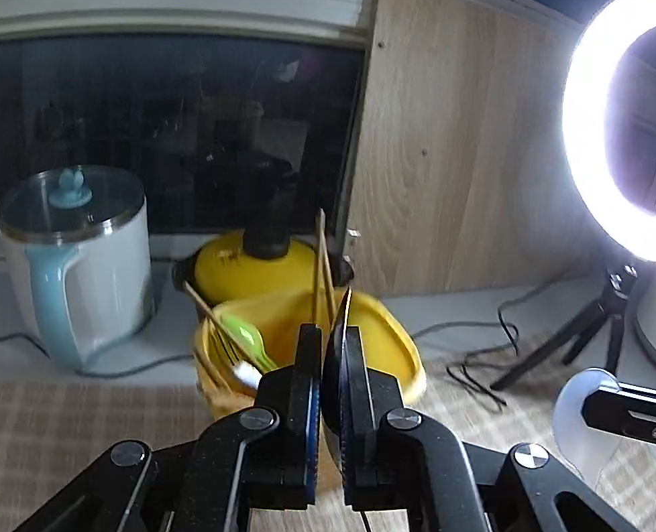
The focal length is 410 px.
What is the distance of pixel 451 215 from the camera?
0.551 metres

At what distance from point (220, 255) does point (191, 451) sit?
361mm

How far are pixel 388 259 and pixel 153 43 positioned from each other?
416 mm

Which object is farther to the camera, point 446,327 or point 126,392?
point 446,327

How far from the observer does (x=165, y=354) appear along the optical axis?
417 mm

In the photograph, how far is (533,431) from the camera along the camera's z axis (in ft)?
1.300

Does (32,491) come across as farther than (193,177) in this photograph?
No

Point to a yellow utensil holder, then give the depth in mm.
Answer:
(392, 353), 302 mm

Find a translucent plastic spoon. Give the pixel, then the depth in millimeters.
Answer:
(569, 433), 157 millimeters

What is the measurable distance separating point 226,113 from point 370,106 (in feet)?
0.633

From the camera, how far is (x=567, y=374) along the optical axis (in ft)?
1.576

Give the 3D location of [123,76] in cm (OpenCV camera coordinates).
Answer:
(-25.8, -23.3, 43.5)

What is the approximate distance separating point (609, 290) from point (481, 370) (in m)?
0.187

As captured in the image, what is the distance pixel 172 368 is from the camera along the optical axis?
0.403 metres

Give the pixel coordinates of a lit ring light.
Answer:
(580, 124)

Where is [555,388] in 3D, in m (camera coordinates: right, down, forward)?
(0.290, 0.162, 0.457)

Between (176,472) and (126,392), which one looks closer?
(176,472)

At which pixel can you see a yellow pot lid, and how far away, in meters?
[251,266], 0.410 meters

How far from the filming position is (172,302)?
0.489m

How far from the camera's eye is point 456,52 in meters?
0.444

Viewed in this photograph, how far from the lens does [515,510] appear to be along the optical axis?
0.060 m
